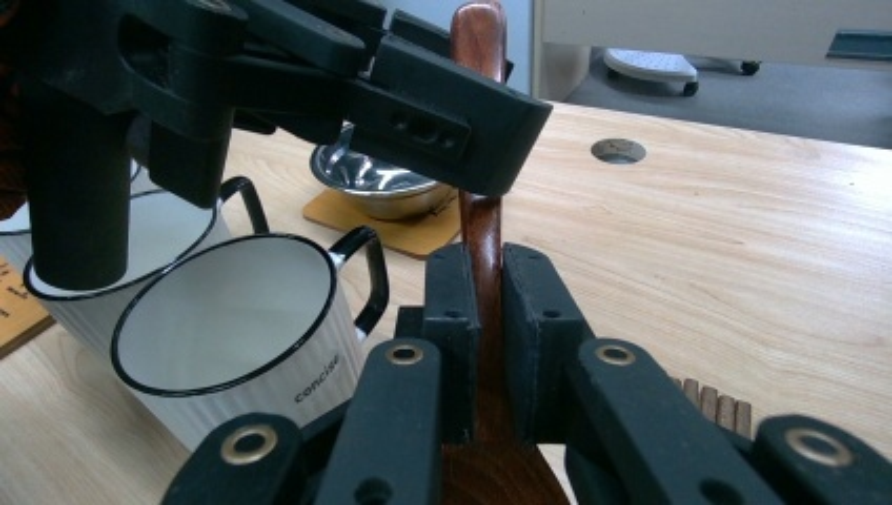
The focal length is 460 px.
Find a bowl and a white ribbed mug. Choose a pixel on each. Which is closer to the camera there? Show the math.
Bowl: pixel (392, 194), depth ≈ 32.2 cm
White ribbed mug: pixel (236, 341), depth ≈ 22.0 cm
Comparison: 22.0 < 32.2
Closer: white ribbed mug
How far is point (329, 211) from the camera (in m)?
0.392
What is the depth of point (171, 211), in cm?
25.2
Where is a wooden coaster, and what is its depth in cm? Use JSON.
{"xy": [417, 236], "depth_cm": 35.3}
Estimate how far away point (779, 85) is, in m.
1.808
